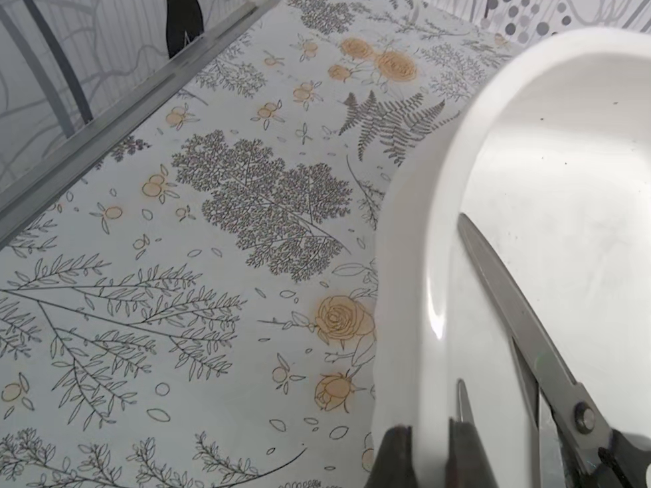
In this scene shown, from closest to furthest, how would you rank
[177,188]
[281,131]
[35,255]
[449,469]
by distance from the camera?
[449,469], [35,255], [177,188], [281,131]

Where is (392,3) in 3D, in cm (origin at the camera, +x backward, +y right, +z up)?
(-44.6, 7.1, 23.7)

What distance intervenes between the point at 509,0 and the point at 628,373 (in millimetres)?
416

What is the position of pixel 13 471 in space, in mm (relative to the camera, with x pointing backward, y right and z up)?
(-234, -126, -87)

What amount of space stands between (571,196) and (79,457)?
0.772 ft

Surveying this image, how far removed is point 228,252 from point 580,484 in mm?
217

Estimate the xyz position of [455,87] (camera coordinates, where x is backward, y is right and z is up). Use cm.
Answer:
(-39.5, 12.2, 13.8)

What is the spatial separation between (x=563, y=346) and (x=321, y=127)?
249 millimetres

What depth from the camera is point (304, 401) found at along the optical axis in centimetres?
25.2

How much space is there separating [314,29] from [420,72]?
0.341ft

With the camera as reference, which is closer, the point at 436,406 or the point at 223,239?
the point at 436,406

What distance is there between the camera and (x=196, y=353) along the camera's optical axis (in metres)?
0.262

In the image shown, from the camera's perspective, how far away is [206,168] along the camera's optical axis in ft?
1.049

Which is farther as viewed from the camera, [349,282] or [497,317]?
[349,282]

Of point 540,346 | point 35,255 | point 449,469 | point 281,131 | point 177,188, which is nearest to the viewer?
point 449,469

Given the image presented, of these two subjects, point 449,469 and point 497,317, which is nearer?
point 449,469

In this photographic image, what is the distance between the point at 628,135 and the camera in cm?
13.8

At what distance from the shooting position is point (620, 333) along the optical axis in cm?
15.2

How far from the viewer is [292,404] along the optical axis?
0.826ft

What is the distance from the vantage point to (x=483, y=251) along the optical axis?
0.141m

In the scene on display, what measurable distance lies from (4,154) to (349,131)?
22.6 centimetres

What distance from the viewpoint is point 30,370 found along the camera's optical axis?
25.4 cm

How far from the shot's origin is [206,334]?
0.267 meters
